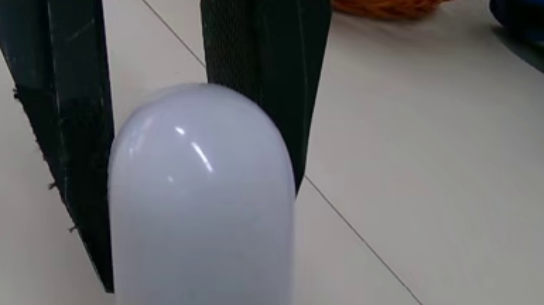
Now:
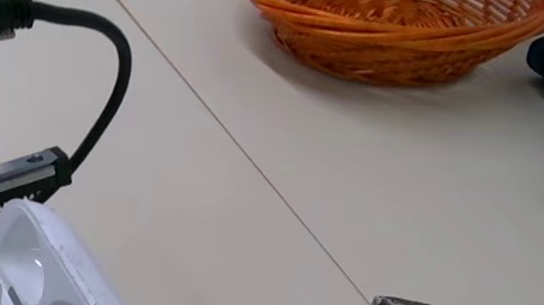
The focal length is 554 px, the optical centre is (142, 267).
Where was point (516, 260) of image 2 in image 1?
[527, 219]
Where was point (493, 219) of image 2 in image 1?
[494, 171]
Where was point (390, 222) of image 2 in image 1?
[390, 167]
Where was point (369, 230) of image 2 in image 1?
[369, 176]
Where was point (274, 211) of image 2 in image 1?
hidden
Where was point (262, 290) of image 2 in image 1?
hidden
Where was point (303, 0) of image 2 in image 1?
out of view
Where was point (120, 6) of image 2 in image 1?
out of view
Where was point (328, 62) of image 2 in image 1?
out of view
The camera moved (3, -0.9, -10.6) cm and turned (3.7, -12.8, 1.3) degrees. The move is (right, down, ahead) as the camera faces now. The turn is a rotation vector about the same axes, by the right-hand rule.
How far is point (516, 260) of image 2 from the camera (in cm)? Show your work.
In image 1: (527, 219)
Lens distortion: small
Corrected for the turn = (527, 219) rotated by (-3.7, 12.8, -1.3) degrees = (745, 236)
Shift in x = 745 − 516 = 229 px
Pixels from centre = 745 − 142 = 603 px
Depth = (focal length × move right − pixels from centre × move ahead) ÷ shift = (554 × 3 − 603 × (-10.6)) ÷ 229 = (1662 − (-6391.8)) ÷ 229 = 8053.8 ÷ 229 = 35.2 cm
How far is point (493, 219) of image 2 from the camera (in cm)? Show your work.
In image 1: (494, 171)
Lens distortion: small
Corrected for the turn = (494, 171) rotated by (-3.7, 12.8, -1.3) degrees = (692, 182)
Shift in x = 692 − 493 = 199 px
Pixels from centre = 692 − 142 = 550 px
Depth = (focal length × move right − pixels from centre × move ahead) ÷ shift = (554 × 3 − 550 × (-10.6)) ÷ 199 = (1662 − (-5830)) ÷ 199 = 7492 ÷ 199 = 37.6 cm
